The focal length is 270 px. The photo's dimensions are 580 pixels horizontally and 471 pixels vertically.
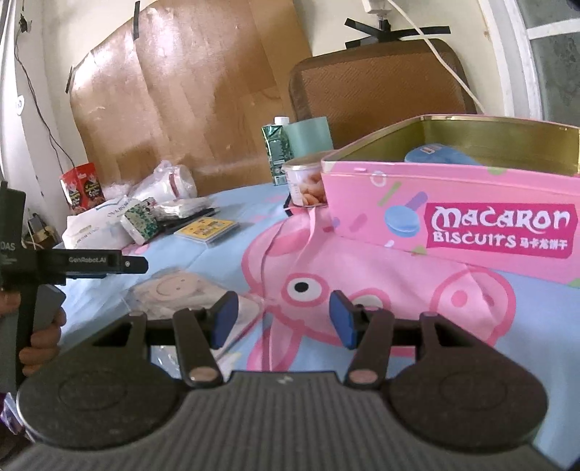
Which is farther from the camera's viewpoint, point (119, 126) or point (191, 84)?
point (119, 126)

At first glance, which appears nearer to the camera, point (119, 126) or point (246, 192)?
point (246, 192)

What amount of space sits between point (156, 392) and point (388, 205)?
0.184 meters

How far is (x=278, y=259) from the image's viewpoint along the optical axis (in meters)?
0.227

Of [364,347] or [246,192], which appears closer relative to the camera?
[364,347]

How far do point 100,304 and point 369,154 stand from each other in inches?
13.49

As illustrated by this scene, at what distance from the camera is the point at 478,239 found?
142mm

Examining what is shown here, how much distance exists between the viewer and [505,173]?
4.38 inches

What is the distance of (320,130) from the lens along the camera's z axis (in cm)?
45.4

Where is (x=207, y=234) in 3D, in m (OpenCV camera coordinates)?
(-0.089, 0.004, 0.307)

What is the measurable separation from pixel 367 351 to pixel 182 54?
26.76 inches

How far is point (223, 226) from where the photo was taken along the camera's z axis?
31.8 centimetres

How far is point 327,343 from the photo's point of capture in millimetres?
138

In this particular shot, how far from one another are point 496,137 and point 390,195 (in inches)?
12.44

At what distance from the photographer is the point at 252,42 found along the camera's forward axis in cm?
46.2

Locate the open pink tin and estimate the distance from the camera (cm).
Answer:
(453,214), 15.0 cm

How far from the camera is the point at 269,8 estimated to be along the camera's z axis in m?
0.411

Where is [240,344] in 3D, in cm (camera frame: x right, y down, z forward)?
(-2.5, 6.9, 15.2)
